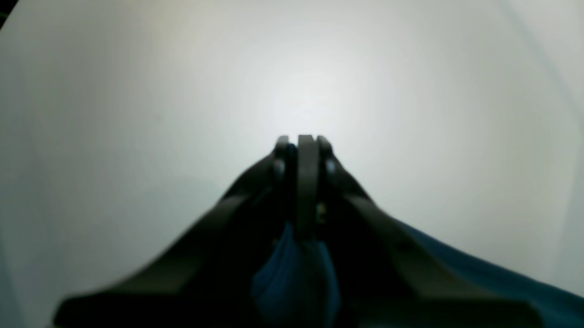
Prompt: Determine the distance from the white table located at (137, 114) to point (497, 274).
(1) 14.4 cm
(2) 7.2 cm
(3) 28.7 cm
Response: 3

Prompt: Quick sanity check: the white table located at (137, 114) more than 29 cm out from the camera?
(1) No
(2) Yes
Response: 1

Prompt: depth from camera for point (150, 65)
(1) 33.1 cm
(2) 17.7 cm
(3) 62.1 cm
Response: 2

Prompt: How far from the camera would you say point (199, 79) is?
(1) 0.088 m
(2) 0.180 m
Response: 2

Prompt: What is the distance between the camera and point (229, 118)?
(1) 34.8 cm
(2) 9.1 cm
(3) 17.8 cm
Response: 3

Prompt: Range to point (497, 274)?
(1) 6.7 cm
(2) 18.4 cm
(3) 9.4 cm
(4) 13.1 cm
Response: 2

